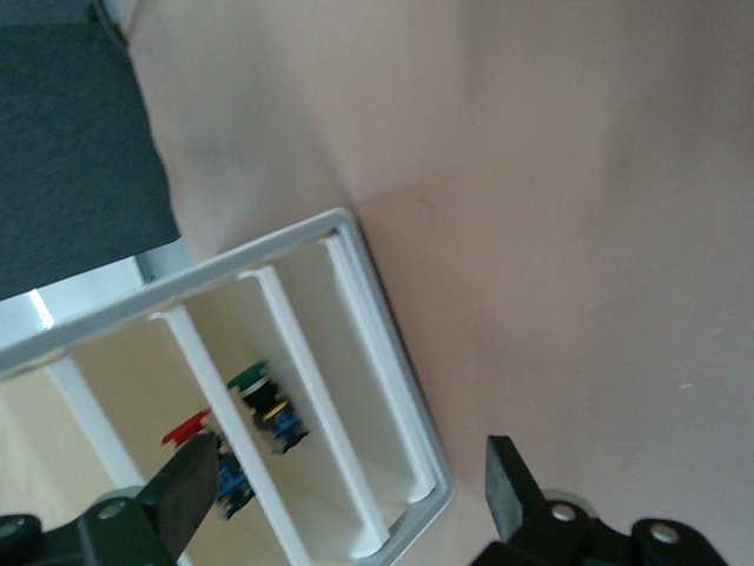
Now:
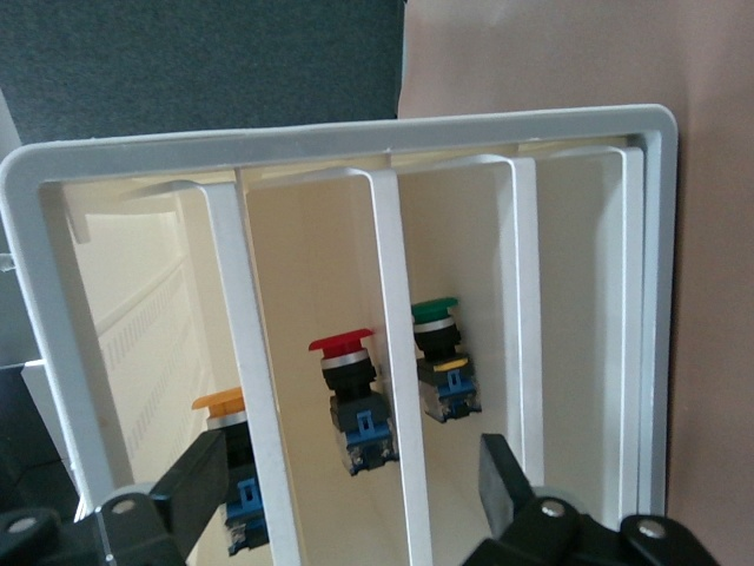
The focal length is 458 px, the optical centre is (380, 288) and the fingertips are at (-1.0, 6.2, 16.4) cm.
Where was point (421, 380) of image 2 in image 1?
[258, 430]
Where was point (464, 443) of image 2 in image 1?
[308, 460]
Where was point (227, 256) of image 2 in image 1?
[80, 404]
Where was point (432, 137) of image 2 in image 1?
[199, 279]
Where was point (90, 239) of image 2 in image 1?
out of view
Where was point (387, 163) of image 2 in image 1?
[174, 302]
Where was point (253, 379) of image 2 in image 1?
[127, 480]
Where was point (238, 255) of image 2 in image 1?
[88, 401]
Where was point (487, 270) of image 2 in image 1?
[274, 336]
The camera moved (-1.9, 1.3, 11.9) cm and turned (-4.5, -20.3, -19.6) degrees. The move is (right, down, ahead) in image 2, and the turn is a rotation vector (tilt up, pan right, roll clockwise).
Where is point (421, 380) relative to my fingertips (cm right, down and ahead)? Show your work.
Match in image 1: (258, 430)
Lens distortion: small
Corrected for the turn = (258, 430) rotated by (4.5, 20.3, 19.6) degrees = (389, 367)
Shift in x = 389 - 421 = -32 px
Pixels from centre = 389 - 380 = 9 px
Depth = (focal length * move right - pixels from centre * move ahead) / shift = (458 * (-1.9) - 9 * 11.9) / (-32) = (-870.2 - 107.1) / (-32) = -977.3 / (-32) = 30.5 cm
Right of the camera = (x - centre x) * depth / focal length = (421 - 380) * 30.5 / 458 = 2.7 cm
Down from the camera = (y - centre y) * depth / focal length = (380 - 288) * 30.5 / 458 = 6.1 cm
From the fingertips = (right, down, depth) - fingertips = (2.7, 6.1, 30.5) - (-1.0, 6.2, 16.4) = (3.7, -0.1, 14.1) cm
Between the fingers? no
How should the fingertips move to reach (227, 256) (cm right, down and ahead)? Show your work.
Match in image 1: (80, 404)
Lens distortion: small, but there's too little parallax to triangulate reliably
Depth by eye: about 18.1 cm
Right of the camera = (x - centre x) * depth / focal length = (227 - 380) * 18.1 / 458 = -6.0 cm
Down from the camera = (y - centre y) * depth / focal length = (256 - 288) * 18.1 / 458 = -1.3 cm
From the fingertips = (right, down, depth) - fingertips = (-6.0, -1.3, 18.1) - (-1.0, 6.2, 16.4) = (-5.0, -7.5, 1.7) cm
Between the fingers? no
